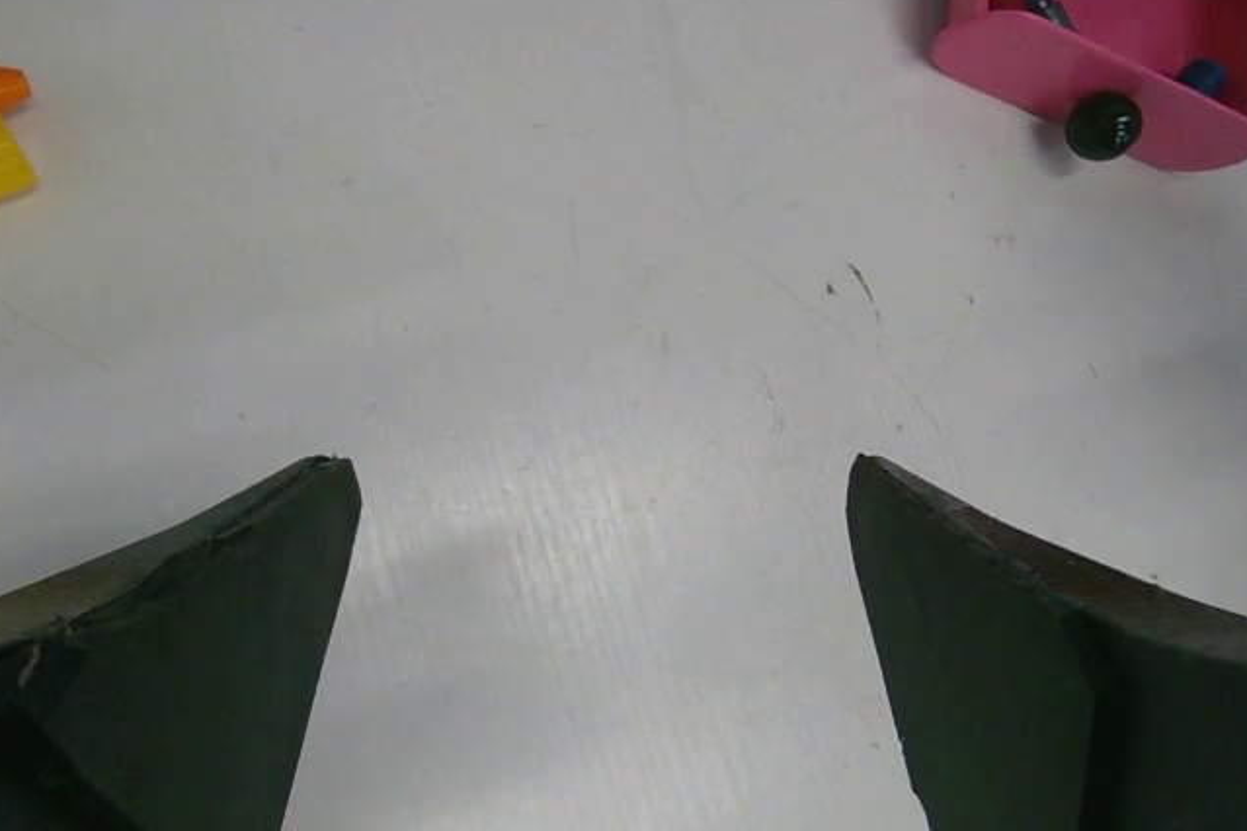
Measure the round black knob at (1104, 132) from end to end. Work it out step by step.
True size ≈ 3.0 cm
Edge pixels: (1104, 92), (1104, 160)
Apparent size = 160 - 92 = 68 px
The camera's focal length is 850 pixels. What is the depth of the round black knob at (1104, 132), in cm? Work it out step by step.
Depth = focal length * true size / apparent size = 850 * 3.0 / 68 = 37.5 cm
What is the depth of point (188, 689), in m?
0.091
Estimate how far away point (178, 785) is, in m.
0.089
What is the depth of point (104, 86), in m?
0.254
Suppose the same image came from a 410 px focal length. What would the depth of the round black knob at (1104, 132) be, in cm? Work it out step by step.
Depth = focal length * true size / apparent size = 410 * 3.0 / 68 = 18.1 cm
